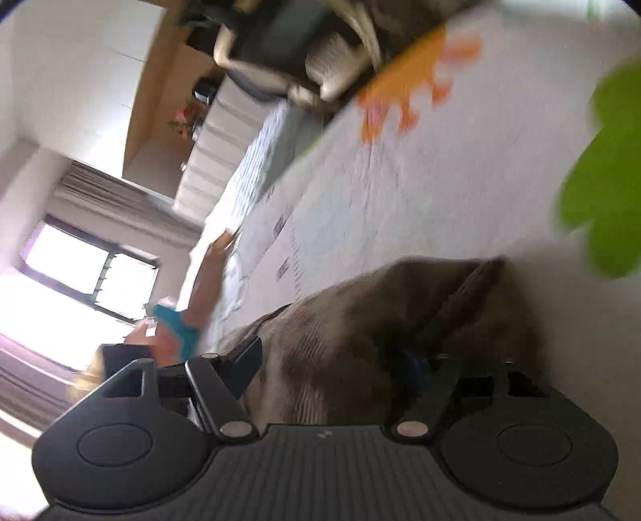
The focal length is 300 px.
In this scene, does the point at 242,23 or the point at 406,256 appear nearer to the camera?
the point at 406,256

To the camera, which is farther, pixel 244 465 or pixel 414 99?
pixel 414 99

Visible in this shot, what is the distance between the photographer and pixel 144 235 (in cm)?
265.3

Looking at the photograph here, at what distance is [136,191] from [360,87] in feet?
8.381

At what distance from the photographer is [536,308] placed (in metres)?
0.124

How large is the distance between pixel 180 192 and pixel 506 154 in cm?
224.8

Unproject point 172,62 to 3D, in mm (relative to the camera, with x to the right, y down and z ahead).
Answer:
(-1065, -1479, 1525)

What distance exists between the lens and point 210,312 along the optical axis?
780 mm

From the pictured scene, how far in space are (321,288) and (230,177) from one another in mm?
1780

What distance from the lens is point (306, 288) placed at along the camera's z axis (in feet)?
1.119

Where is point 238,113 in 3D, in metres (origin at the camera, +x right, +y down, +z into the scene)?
(-0.467, -0.880, 1.444)

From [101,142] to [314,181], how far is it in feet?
7.231

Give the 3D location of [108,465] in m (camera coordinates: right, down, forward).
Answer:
(-0.041, 0.037, 0.037)

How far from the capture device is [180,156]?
2223mm

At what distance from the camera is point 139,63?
1.166m

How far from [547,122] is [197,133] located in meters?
2.111

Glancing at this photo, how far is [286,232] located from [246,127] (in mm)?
1367

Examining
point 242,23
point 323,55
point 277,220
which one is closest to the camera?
point 277,220

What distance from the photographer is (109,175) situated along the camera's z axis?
2.341 metres

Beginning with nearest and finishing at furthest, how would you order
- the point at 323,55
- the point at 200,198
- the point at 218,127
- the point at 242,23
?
the point at 242,23 < the point at 323,55 < the point at 218,127 < the point at 200,198

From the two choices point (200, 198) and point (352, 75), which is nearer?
point (352, 75)

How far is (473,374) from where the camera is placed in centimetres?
7.7

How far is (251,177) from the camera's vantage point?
3.536ft
